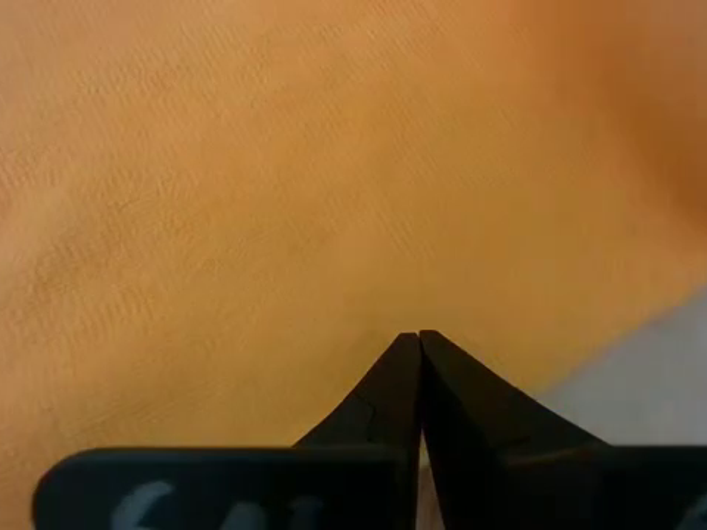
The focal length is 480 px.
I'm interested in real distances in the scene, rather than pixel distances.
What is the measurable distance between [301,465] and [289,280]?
90mm

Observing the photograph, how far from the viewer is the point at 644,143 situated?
0.455ft

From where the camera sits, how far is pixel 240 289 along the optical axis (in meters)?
0.122

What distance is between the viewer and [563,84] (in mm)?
144

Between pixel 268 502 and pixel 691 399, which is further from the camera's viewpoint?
pixel 691 399

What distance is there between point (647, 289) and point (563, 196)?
34mm

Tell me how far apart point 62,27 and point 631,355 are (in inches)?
7.26

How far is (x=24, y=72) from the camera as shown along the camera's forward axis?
0.136 meters

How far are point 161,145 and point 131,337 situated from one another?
0.053 meters

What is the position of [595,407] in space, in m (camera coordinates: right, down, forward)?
(0.062, 0.036, 0.119)

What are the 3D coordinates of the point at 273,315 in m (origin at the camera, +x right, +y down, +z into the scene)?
(-0.020, 0.013, 0.120)

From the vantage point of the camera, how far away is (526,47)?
0.147m

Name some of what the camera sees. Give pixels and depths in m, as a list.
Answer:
- towel (264, 221): 0.127 m

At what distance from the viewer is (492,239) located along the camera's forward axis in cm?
12.9

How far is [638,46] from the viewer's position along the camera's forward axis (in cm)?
14.2

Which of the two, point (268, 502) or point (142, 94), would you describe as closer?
point (268, 502)

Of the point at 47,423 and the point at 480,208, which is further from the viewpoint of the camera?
the point at 480,208

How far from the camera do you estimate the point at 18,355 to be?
113 mm
